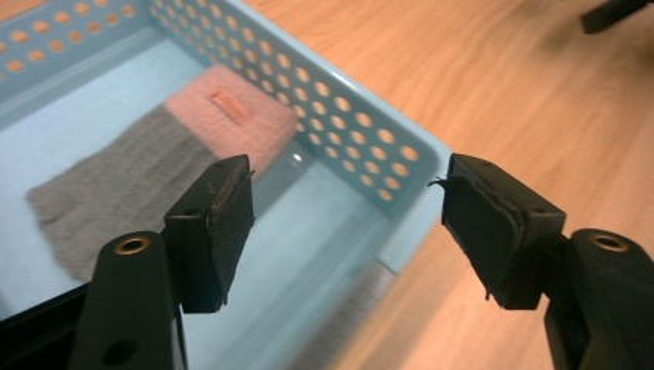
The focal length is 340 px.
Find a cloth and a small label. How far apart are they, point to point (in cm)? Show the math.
Cloth: at (107, 199), depth ≈ 20.8 cm
Small label: at (227, 104), depth ≈ 21.3 cm
Difference in the image plane ≈ 9.6 cm
Depth difference = 21.3 - 20.8 = 0.5 cm
Straight-line distance = sqrt(difference in the image plane^2 + depth difference^2) = sqrt(9.6^2 + 0.5^2) = 9.6 cm
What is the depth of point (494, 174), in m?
0.087
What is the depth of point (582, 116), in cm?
28.8
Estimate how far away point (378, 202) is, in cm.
22.2
